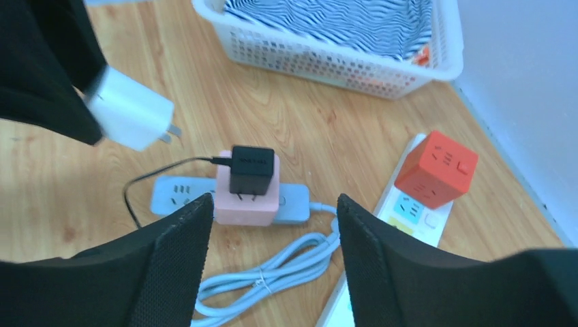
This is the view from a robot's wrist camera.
Which way across the photo must the white basket at [260, 47] be dragged so that it reaches the plug at [131, 110]? Answer right or left. Answer in JSON. -> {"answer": "left"}
Look at the pink socket block at [247, 211]. Is the plug at [131, 110] closer to the camera than that, or farther? Answer in JSON. -> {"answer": "closer"}
In the frame, is the pink socket block at [247, 211] to the right or to the left of the plug at [131, 110]? Answer in JSON. -> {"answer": "right"}
Using the black adapter at [251, 159] as the baseline, is the white basket at [260, 47] closer to the camera or farther from it? Answer in JSON. -> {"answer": "farther"}
